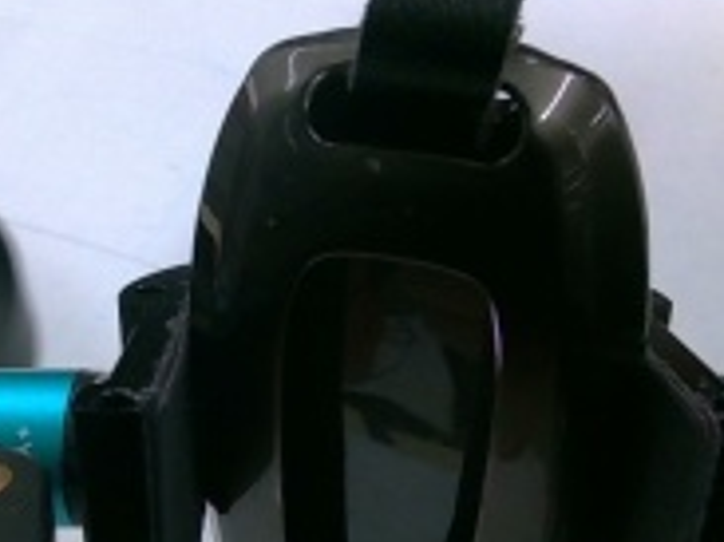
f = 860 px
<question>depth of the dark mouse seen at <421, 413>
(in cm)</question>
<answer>approx. 8 cm</answer>
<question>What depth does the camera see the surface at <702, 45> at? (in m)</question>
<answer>approx. 0.46 m</answer>
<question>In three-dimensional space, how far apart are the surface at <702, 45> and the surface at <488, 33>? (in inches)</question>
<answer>approx. 17 in</answer>
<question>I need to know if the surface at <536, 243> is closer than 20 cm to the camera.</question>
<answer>yes</answer>
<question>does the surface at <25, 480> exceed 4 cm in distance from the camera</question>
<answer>yes</answer>
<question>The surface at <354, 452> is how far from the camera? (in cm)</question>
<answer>approx. 9 cm</answer>
